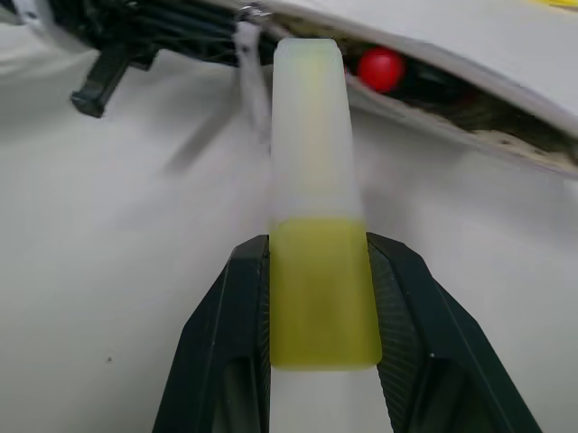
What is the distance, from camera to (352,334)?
0.076m

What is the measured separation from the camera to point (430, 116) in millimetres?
153

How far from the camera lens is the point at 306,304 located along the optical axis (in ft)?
0.261

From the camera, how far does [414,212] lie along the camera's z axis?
0.195 m

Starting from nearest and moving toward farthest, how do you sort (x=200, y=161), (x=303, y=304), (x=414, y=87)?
(x=303, y=304) < (x=414, y=87) < (x=200, y=161)

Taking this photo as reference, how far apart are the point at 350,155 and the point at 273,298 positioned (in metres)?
0.047

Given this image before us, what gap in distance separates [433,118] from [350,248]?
97 mm

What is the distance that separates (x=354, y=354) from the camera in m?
0.075

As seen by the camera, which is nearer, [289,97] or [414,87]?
[289,97]

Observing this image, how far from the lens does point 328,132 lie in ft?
0.342

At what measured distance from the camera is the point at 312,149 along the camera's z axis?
101 mm

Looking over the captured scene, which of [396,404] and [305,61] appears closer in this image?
[396,404]

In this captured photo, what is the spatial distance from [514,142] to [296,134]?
9.9 cm

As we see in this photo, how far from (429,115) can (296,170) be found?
0.284 feet

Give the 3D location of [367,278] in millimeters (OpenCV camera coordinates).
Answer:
(19, 14, 83)

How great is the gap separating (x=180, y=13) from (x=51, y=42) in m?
0.062

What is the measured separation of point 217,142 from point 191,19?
2.87 inches

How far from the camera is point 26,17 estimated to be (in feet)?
0.515

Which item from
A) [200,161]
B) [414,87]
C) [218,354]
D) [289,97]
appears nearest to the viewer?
[218,354]

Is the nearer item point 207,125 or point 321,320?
point 321,320

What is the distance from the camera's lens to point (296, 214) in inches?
3.57

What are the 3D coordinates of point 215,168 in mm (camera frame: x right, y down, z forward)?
(-41, -29, 212)

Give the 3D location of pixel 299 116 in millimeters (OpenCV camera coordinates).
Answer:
(4, -30, 107)
